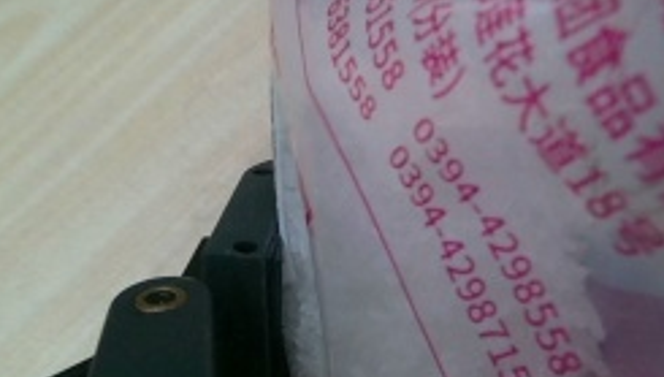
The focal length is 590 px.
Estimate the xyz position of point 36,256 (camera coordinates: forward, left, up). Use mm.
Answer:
(140, 68, -16)

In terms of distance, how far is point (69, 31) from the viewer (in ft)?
0.576

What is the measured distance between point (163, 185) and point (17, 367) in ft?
0.165

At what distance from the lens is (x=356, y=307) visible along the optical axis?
7.4cm

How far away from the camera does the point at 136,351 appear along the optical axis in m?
0.062

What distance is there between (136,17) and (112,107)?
0.105 ft

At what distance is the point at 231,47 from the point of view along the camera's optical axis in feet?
0.550

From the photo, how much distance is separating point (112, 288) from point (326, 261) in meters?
0.076

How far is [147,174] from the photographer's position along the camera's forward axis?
14.9cm

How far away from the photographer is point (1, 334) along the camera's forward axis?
132 millimetres

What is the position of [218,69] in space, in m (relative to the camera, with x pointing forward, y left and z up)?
(0.164, 0.031, 0.032)

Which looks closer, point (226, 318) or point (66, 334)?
point (226, 318)

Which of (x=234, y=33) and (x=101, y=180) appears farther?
(x=234, y=33)

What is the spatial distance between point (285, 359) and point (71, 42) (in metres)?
0.131

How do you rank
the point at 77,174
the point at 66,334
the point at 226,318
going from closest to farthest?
the point at 226,318
the point at 66,334
the point at 77,174

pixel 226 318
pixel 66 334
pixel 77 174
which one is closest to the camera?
pixel 226 318

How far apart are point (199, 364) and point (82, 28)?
143 mm

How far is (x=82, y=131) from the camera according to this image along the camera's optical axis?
0.157 metres

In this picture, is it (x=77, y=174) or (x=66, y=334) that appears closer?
(x=66, y=334)

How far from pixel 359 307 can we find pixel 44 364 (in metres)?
0.087

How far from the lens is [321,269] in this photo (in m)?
0.078

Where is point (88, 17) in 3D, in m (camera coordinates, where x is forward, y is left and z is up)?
(0.178, 0.071, 0.050)

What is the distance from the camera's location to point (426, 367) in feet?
0.228
